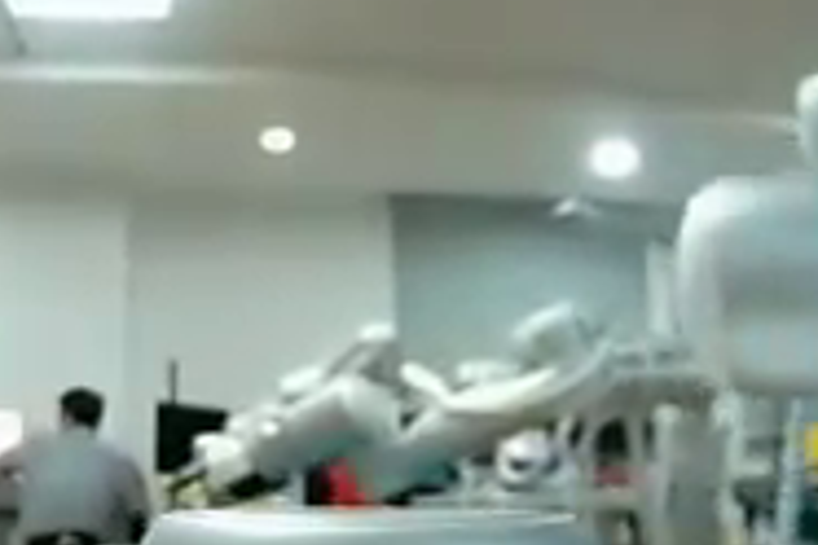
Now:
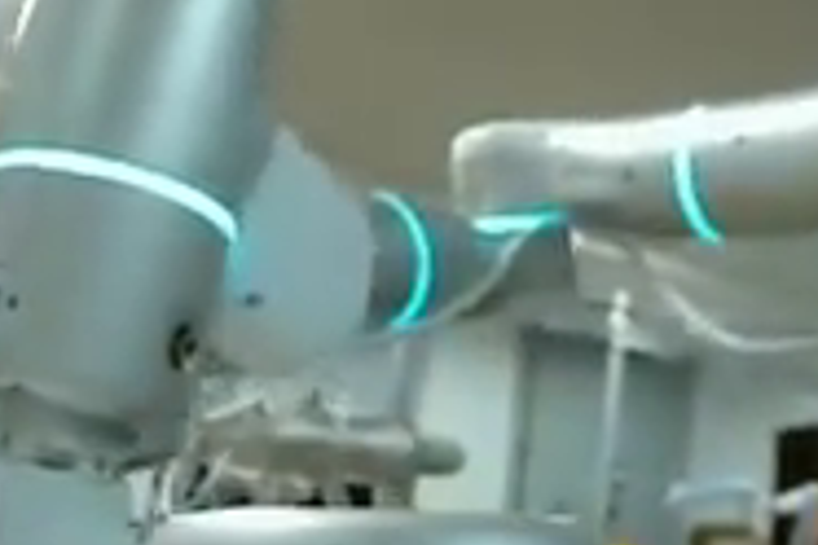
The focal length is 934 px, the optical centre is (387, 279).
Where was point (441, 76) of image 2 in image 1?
out of view
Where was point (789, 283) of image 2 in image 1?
out of view
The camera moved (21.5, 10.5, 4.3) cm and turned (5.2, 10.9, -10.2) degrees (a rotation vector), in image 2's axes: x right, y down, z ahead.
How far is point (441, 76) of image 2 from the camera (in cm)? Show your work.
In image 1: out of view, so can't triangulate
Estimated depth ≈ 339.9 cm
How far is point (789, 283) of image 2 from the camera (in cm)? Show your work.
In image 1: out of view, so can't triangulate
Estimated depth ≈ 438.8 cm
